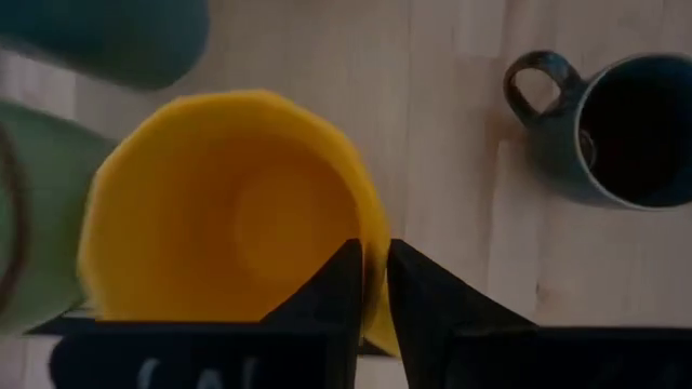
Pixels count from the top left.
* **z offset pixel [474, 45] from pixel [9, 206]:** 10 inches
* **pixel [304, 136] vs pixel [316, 178] closest:** pixel [304, 136]
* **measured depth of the orange mug at [226, 216]:** 6 inches
* **farther from camera (pixel [354, 144] vs pixel [107, 340]):** pixel [354, 144]
* **3D distance between pixel [316, 178] and pixel [107, 340]:** 4 inches
* **pixel [642, 222] depth value:** 13 inches
* **distance from the orange mug at [226, 216] to pixel [354, 144]:** 3 inches
